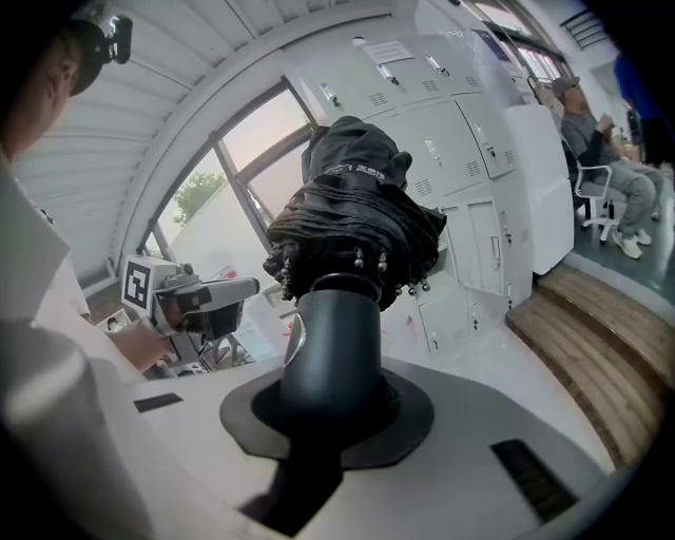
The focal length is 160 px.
Prompt: The point at (x=431, y=285) and the point at (x=282, y=131): which of them is farther from the lens? Tell me briefly.
Response: the point at (x=282, y=131)

Prompt: What distance separates the point at (x=303, y=145) from the camera? Tell me briefly.
Response: 4.3 ft or so.

Prompt: What's the z-distance of the point at (x=208, y=299) from the camera? Tell me briefly.
Response: Roughly 0.6 ft from the viewpoint.

Prompt: At what distance from the camera does the point at (x=267, y=219) appear? Tell me briefly.
Response: 5.2 ft from the camera.

Prompt: What depth does the camera see the point at (x=417, y=164) at? Tell me briefly.
Response: Somewhere near 1.9 ft.

Prompt: From this vantage point, how far off is the point at (x=234, y=198)? Answer in a sentence.
Response: I'd estimate 4.7 ft.

